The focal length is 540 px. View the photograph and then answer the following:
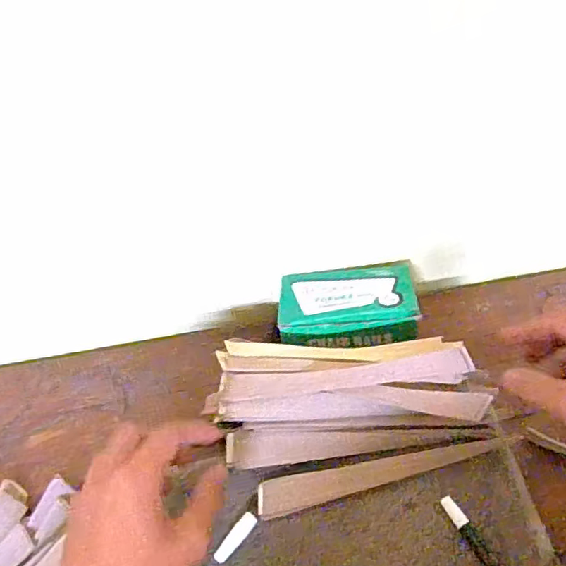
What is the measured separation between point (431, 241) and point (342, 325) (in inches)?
19.40

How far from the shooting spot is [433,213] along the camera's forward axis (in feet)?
2.87

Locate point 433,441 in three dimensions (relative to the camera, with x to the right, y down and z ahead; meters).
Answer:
(0.109, 0.114, 0.365)

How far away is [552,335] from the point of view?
320 millimetres

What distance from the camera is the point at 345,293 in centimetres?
47.4

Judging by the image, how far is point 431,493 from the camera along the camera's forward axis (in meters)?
0.35

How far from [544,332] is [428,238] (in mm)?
582

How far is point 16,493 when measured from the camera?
16.53 inches

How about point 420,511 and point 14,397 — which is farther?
point 14,397

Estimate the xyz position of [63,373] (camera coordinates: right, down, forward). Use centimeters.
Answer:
(-19.7, 8.7, 51.6)

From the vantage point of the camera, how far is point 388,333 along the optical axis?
0.45 metres

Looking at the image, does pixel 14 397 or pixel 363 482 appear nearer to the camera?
pixel 363 482

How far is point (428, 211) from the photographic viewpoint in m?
0.88

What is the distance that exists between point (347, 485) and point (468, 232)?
0.58 metres

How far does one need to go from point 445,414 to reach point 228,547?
0.18 meters

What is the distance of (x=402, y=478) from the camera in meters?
0.36

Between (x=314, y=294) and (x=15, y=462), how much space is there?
11.02 inches

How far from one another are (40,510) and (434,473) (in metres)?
0.29

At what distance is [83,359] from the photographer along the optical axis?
52.7 cm

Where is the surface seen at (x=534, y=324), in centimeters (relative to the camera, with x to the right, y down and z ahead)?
(16.5, 2.7, 33.4)
